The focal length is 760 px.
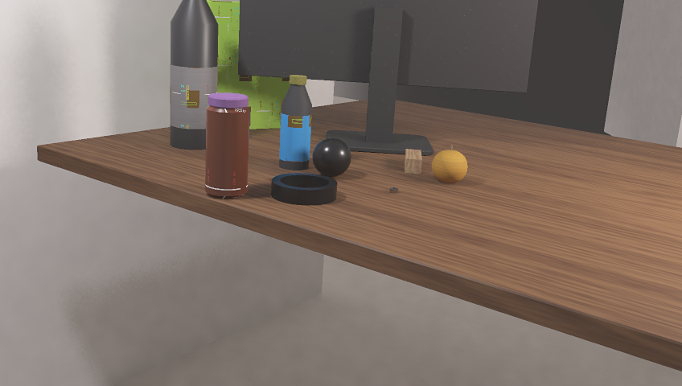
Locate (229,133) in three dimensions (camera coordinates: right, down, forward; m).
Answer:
(-0.162, -0.087, 1.104)

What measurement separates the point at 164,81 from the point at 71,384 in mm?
758

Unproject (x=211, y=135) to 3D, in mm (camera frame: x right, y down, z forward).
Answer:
(-190, -84, 1111)

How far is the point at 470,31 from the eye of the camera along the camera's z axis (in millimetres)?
1526

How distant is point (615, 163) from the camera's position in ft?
5.105

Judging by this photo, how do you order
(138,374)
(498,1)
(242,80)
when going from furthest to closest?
(138,374)
(242,80)
(498,1)

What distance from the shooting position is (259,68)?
1.548 metres

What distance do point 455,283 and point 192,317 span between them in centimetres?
133.2

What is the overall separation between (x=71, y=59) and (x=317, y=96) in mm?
859

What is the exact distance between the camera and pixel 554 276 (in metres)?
0.908

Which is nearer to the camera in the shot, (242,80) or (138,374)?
(242,80)

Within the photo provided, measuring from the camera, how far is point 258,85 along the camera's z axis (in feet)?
5.405

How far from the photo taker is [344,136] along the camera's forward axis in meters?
1.606

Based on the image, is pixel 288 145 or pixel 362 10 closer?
pixel 288 145

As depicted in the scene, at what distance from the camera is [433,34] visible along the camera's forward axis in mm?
1528

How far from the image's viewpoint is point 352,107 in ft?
6.728

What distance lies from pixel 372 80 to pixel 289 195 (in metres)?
0.480
